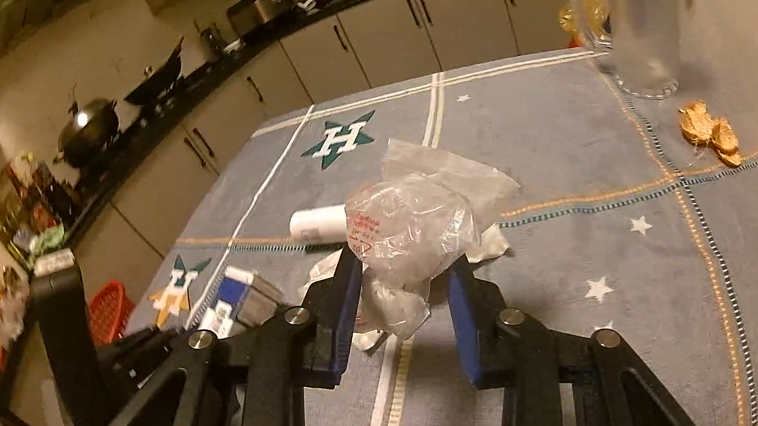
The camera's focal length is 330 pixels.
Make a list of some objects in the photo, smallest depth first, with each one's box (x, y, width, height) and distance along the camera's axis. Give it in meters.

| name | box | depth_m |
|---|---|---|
| white cylinder | [289, 204, 58, 40] | 0.249 |
| black wok | [124, 40, 59, 67] | 1.024 |

